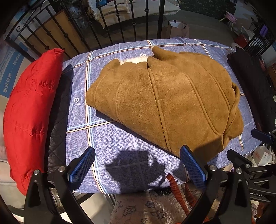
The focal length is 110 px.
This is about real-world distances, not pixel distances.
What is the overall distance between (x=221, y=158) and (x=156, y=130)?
32.9 cm

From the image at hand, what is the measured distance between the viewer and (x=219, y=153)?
0.992 feet

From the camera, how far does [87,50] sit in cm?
81.0

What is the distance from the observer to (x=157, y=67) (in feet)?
0.689

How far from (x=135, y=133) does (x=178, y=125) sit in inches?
6.78

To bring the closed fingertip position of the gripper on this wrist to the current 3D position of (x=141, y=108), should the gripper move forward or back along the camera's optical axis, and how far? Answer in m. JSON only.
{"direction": "forward", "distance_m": 0.087}

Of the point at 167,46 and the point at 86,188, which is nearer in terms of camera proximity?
the point at 86,188

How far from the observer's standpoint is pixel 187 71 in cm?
19.9

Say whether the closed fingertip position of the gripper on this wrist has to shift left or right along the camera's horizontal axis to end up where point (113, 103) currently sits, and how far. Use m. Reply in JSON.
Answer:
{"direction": "left", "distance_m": 0.055}

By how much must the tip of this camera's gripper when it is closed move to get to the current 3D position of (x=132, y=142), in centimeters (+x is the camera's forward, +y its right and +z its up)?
(21.8, -1.7, -5.8)

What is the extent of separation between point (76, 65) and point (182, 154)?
1.878 ft

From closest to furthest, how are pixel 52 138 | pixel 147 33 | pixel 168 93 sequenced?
pixel 168 93
pixel 52 138
pixel 147 33

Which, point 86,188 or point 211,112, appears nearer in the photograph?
point 211,112

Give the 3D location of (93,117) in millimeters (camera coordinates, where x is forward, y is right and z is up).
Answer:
(377, -168, -8)

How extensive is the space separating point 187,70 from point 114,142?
310mm

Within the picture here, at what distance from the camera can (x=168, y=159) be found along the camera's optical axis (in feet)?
1.072

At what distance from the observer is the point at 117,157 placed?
0.338 m

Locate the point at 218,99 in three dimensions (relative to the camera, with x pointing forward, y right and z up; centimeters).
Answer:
(19.2, 18.9, 3.7)

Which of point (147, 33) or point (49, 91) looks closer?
point (49, 91)

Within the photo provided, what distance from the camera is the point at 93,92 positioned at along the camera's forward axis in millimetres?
257

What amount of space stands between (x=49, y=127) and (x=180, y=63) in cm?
45.2

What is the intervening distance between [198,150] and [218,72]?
0.681ft

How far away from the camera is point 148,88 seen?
8.02 inches

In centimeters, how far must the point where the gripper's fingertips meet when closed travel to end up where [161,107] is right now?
10.3

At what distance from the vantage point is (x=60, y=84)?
335 mm

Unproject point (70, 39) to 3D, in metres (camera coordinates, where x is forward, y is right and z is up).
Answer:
(0.598, -0.584, 0.662)

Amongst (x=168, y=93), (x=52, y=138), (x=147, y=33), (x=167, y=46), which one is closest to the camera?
(x=168, y=93)
